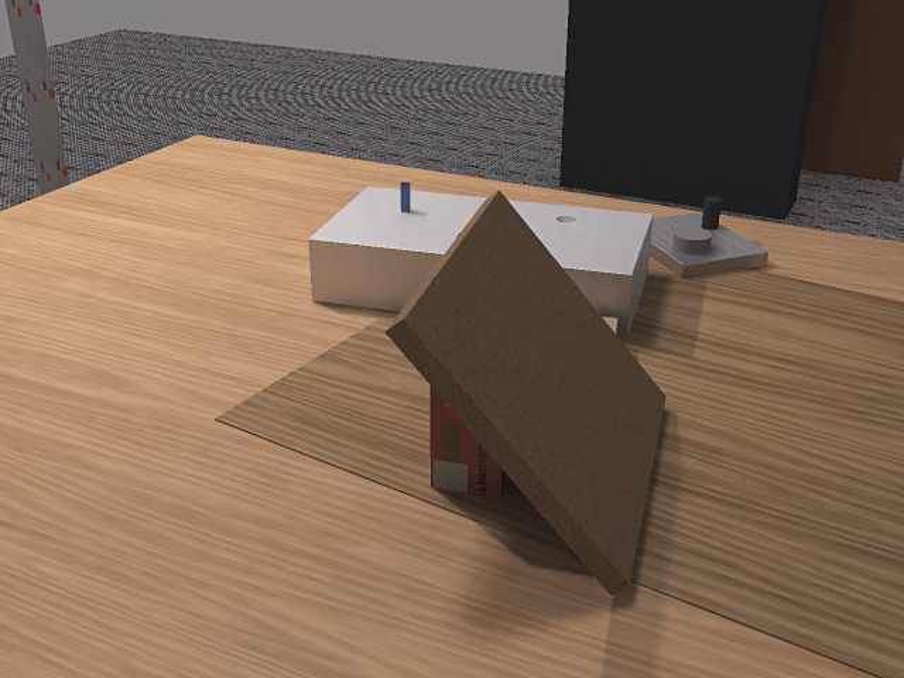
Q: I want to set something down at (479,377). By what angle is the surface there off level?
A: 49 deg
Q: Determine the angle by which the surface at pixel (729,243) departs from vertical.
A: 90 deg
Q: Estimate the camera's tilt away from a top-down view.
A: 63 deg
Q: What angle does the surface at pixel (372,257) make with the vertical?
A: 0 deg
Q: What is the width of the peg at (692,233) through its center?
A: 2.8 centimetres
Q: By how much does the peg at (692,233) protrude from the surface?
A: 1.2 centimetres
